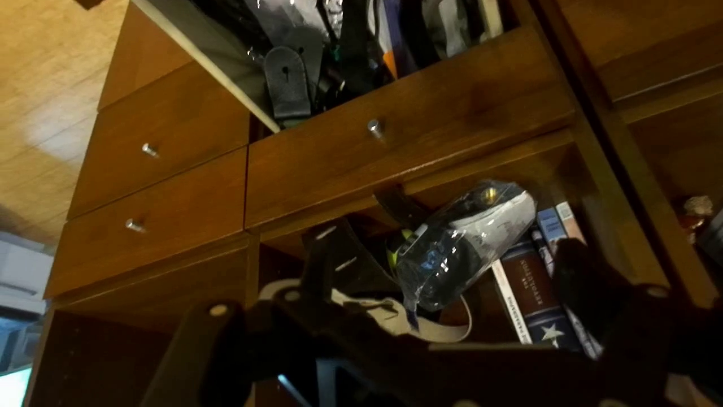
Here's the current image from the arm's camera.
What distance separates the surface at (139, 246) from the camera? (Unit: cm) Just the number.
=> 52.9
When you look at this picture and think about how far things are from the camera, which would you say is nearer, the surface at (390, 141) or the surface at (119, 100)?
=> surface at (390, 141)
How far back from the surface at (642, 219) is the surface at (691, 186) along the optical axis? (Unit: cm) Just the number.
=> 12.1
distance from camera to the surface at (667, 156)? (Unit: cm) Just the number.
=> 38.6
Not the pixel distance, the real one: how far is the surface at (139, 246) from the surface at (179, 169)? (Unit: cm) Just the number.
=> 11.3
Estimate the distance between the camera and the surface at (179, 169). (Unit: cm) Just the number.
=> 56.1
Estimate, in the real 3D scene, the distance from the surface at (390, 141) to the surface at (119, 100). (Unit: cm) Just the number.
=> 56.0
